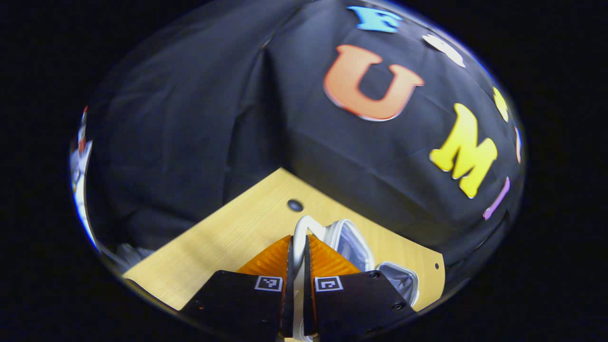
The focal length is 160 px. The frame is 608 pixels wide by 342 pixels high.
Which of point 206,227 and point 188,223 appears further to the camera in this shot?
point 188,223

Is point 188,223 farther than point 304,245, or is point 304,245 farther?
point 188,223

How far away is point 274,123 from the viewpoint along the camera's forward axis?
483 millimetres

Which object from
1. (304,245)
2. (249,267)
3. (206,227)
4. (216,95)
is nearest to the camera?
(249,267)

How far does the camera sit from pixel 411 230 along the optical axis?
0.478 metres

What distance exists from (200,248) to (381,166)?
0.525 metres

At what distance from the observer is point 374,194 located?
48.1 cm

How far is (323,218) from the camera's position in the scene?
413mm

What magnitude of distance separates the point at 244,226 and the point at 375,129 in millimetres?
453

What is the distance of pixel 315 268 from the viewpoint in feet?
0.259

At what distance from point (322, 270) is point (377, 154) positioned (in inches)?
17.18

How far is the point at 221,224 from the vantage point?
0.251m

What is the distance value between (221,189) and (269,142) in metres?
0.299

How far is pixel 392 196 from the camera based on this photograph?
1.510ft

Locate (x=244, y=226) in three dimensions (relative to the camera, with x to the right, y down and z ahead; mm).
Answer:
(-120, 126, 276)

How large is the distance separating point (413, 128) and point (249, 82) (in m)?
0.550

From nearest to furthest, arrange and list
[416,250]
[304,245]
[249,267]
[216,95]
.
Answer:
[249,267]
[304,245]
[216,95]
[416,250]

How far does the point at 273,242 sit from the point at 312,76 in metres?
0.527

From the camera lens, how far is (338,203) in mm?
541

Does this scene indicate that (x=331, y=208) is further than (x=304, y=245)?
Yes

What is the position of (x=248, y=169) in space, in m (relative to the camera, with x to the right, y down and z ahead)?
(-0.217, -0.015, 0.564)

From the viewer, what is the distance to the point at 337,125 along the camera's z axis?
17.05 inches

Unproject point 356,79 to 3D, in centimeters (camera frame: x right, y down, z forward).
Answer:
(16.1, -32.1, 35.5)
